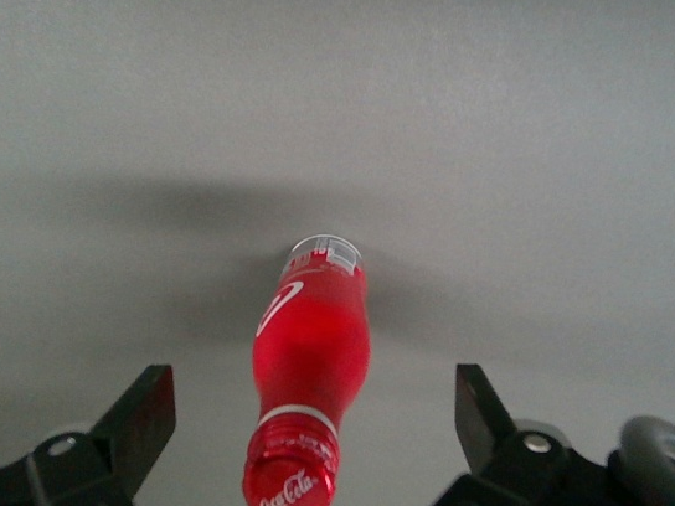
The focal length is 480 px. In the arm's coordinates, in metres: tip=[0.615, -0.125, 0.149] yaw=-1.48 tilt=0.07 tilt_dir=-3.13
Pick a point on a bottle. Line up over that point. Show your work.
Bottle: at (310, 371)
Spot straight below the gripper: (313, 345)
Offset right in the image ≈ -0.001 m
Offset up in the image ≈ -0.006 m
Image right, in the arm's axes = (cos(yaw), sin(yaw)) = (cos(-1.48), sin(-1.48)) = (0.091, -0.996)
Image up, in the arm's axes = (-sin(yaw), cos(yaw)) = (0.996, 0.091)
Move = offset right × image right + offset up × image up = -0.001 × (0.091, -0.996) + (-0.006) × (0.996, 0.091) = (-0.006, 0.000) m
Goal = tip + move = (0.615, -0.125) + (-0.006, 0.000) = (0.609, -0.125) m
Length of the move = √((-0.006)² + 0.000²) = 0.006 m
Already lined up (within 0.02 m)? 0.006 < 0.02, so yes
